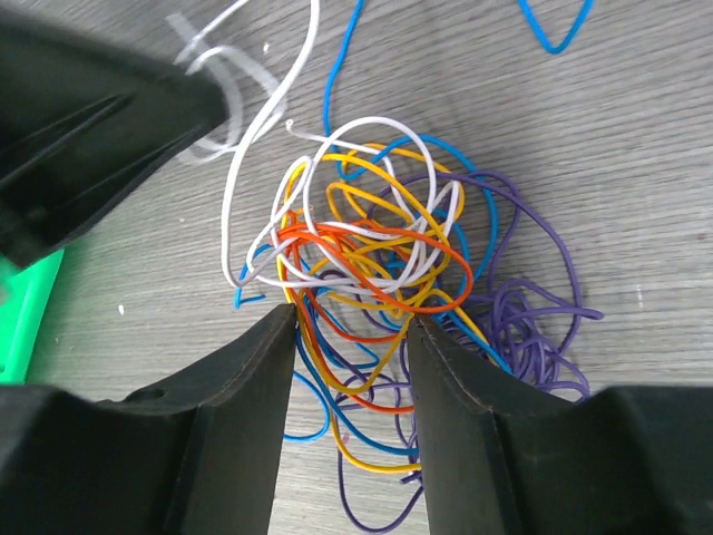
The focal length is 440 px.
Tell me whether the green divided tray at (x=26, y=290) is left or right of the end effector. left
